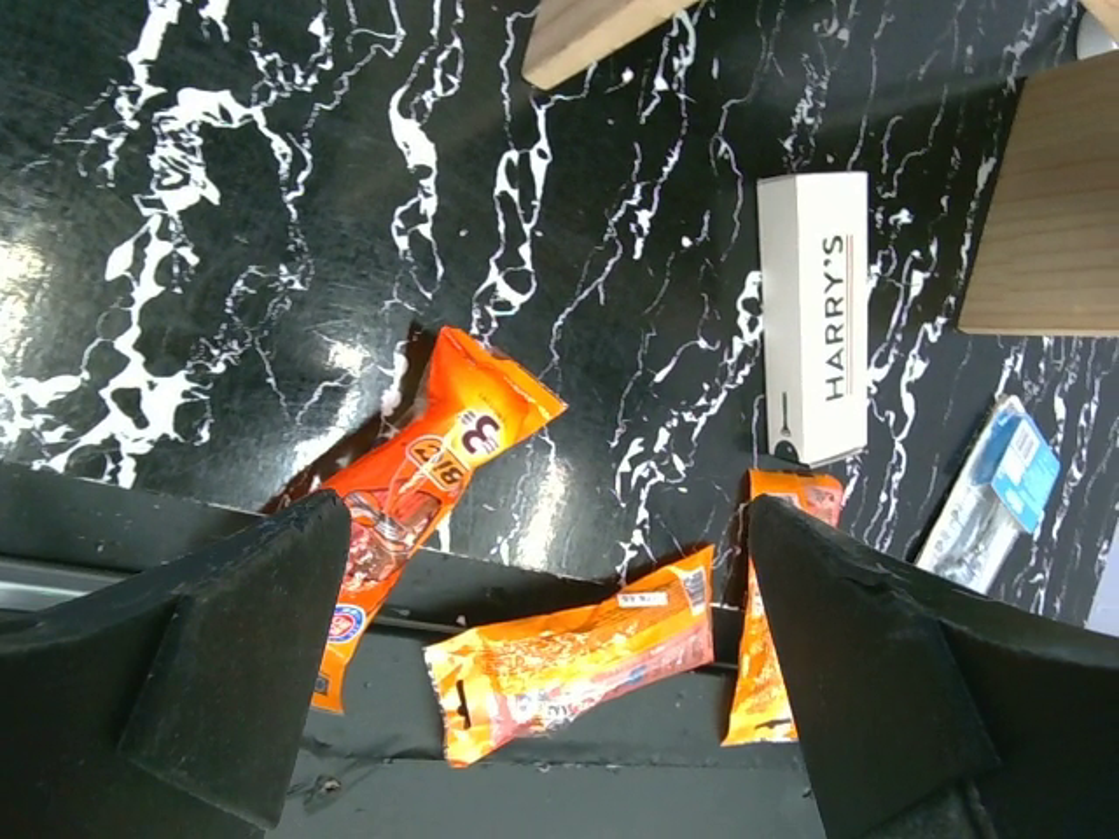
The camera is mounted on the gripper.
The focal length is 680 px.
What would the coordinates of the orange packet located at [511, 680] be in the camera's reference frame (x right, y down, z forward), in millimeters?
[-25, 128, 342]
